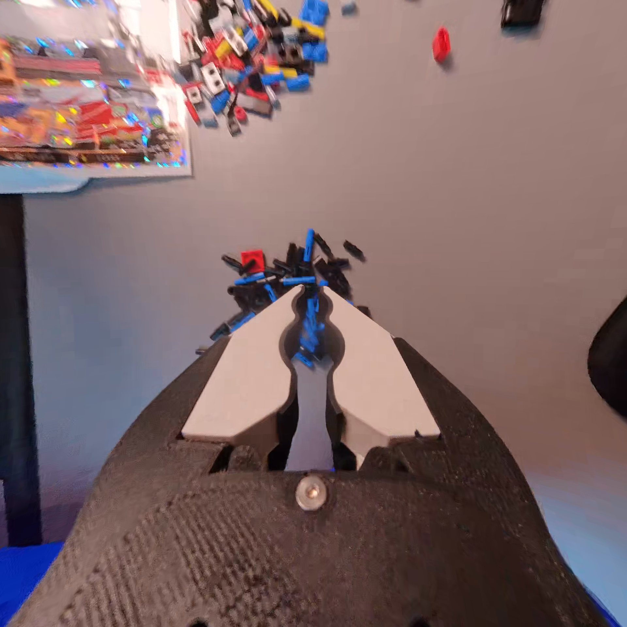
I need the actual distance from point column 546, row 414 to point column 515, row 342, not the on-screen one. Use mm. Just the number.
66
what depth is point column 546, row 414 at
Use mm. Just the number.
209
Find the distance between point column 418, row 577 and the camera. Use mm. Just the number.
41
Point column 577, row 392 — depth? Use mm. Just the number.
206
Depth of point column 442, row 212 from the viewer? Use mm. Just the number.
193
